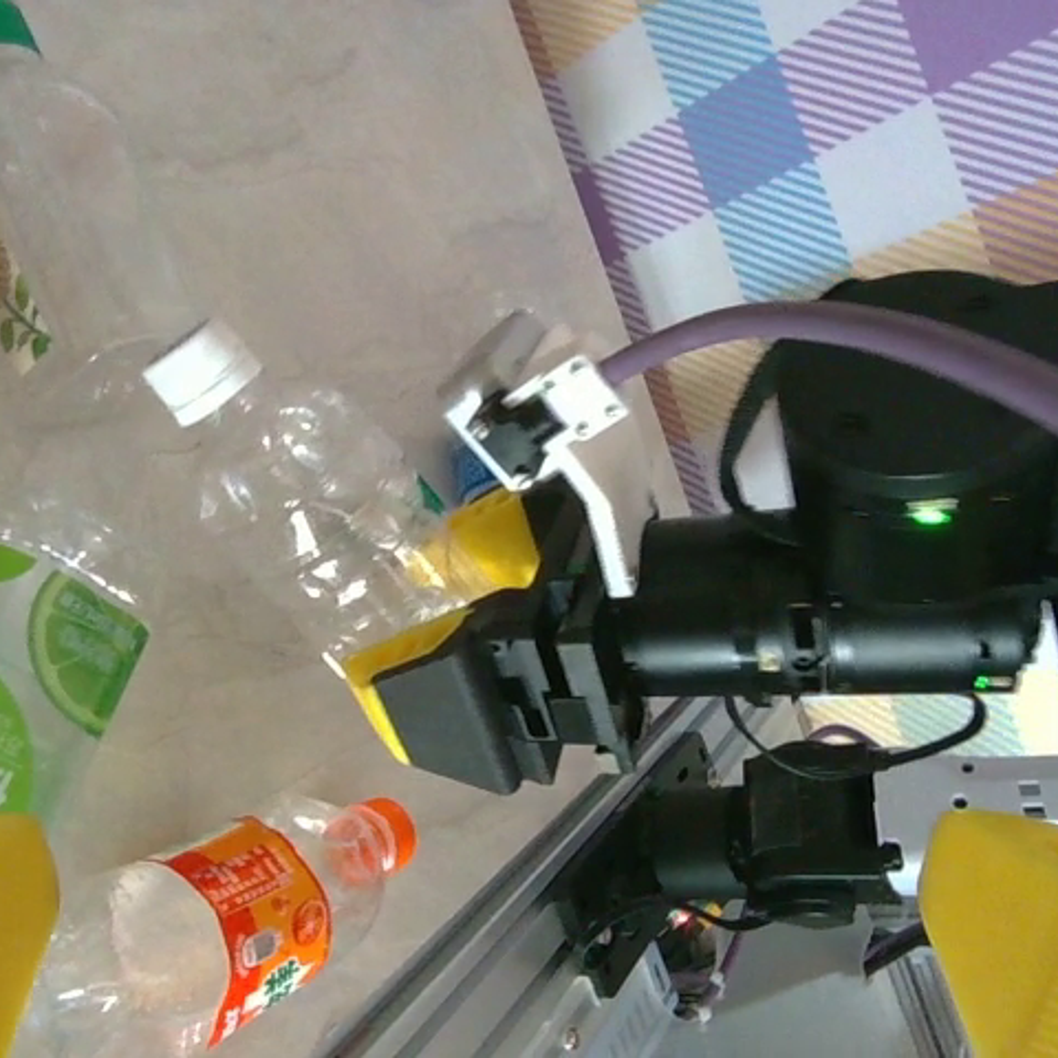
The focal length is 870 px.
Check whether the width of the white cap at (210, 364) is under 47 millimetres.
yes
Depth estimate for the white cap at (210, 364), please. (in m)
0.256
